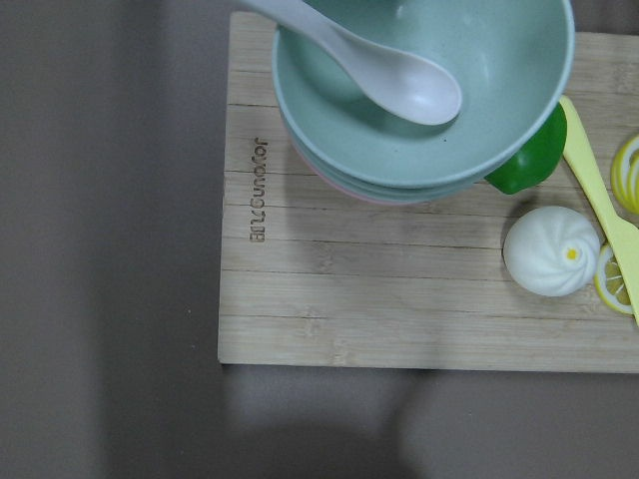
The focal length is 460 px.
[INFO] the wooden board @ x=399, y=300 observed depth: 0.32 meters
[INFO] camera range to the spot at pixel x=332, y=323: 0.32 meters
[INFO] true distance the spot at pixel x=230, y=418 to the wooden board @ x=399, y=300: 0.15 meters
